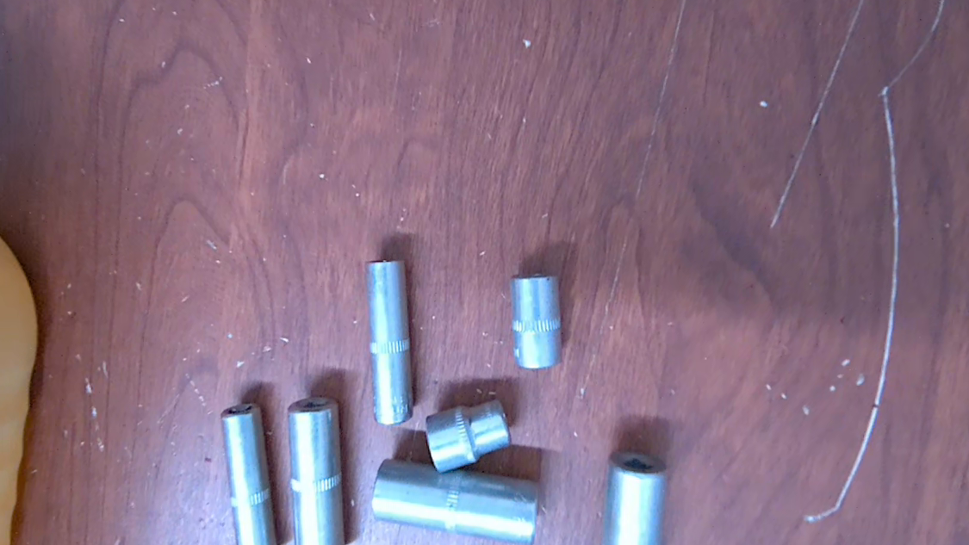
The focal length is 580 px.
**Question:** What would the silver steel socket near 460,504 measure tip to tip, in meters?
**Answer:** My estimate is 0.047m.

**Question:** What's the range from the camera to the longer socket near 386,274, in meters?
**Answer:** Close to 0.167m.

